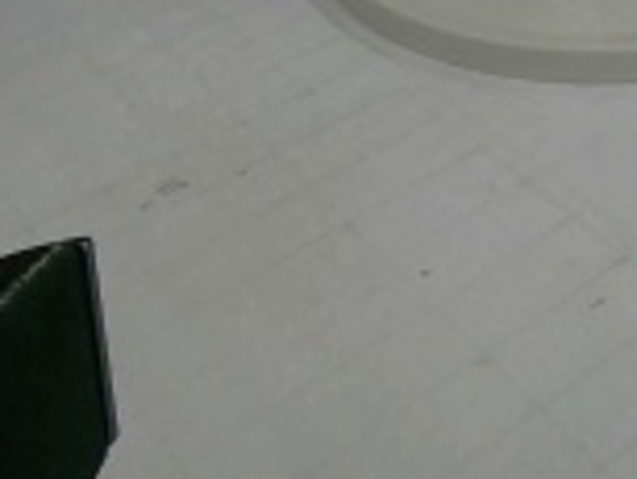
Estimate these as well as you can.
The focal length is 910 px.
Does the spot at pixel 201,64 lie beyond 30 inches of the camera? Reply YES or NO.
NO
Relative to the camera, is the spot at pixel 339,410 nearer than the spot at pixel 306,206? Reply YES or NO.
YES
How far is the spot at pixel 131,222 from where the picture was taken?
10.4 inches
